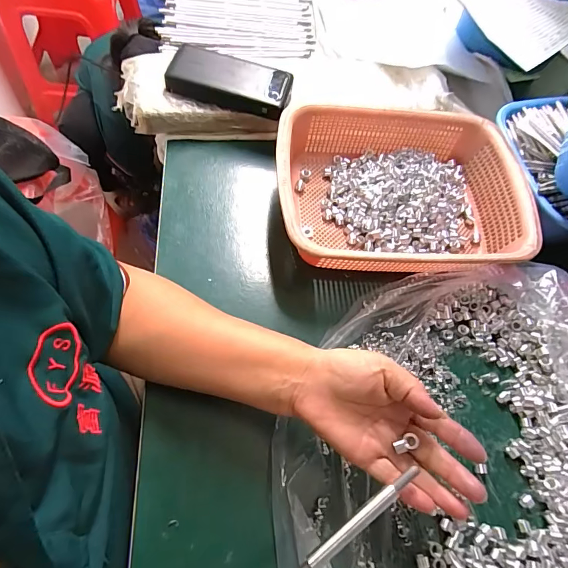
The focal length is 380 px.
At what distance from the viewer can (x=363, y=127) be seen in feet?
1.62

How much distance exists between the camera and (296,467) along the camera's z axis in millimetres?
355

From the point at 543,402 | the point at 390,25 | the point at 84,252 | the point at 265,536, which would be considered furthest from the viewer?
the point at 390,25

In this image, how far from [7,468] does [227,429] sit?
0.25 meters

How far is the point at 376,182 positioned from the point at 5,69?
1.27m

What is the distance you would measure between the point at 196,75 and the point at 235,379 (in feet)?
1.25

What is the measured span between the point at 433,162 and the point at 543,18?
0.37 metres

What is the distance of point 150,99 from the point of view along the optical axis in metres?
0.48

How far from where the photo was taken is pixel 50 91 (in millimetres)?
1192

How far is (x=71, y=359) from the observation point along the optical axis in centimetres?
22.9

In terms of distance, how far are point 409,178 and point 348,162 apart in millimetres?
82

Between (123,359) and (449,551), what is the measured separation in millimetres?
343

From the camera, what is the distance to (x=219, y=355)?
328mm

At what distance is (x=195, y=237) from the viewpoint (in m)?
0.46

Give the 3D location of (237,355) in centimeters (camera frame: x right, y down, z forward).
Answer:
(-4.0, 6.0, 32.6)

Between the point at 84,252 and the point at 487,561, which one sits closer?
the point at 84,252

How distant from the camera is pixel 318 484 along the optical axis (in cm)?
36.4

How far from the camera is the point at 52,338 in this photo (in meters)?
0.22

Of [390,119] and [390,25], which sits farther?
[390,25]

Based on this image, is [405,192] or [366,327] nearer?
[366,327]

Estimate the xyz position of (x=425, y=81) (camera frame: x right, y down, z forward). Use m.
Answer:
(0.212, -0.303, 0.574)

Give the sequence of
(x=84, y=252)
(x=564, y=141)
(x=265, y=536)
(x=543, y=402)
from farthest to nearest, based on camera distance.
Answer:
(x=564, y=141) → (x=543, y=402) → (x=265, y=536) → (x=84, y=252)

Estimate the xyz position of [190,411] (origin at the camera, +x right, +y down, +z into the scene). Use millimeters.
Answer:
(-96, 130, 392)
